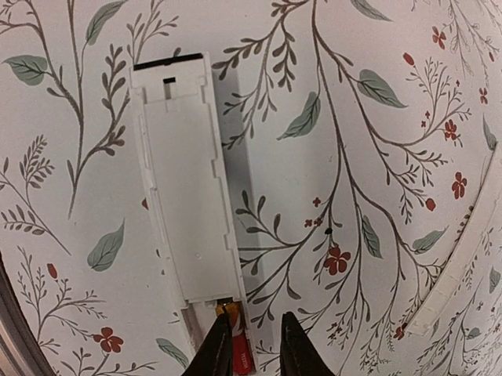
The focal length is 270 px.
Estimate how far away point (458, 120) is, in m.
0.127
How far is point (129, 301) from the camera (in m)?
0.115
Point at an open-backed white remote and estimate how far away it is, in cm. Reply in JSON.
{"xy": [184, 212], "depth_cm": 8.9}
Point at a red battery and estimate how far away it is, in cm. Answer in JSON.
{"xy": [241, 356], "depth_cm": 10.3}
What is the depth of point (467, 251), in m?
0.139
